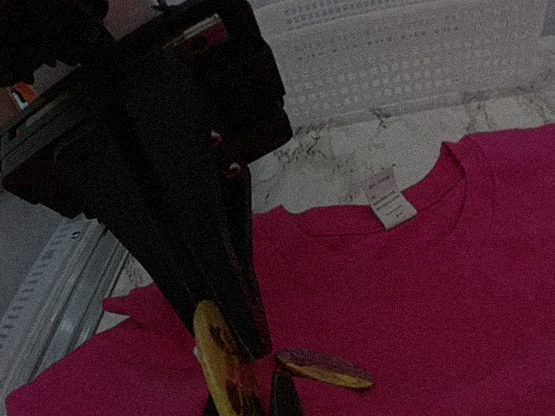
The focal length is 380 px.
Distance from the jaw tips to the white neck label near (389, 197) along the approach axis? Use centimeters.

Around 15.4 centimetres.

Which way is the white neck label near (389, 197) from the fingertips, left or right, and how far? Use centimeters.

Right 10.1 centimetres.

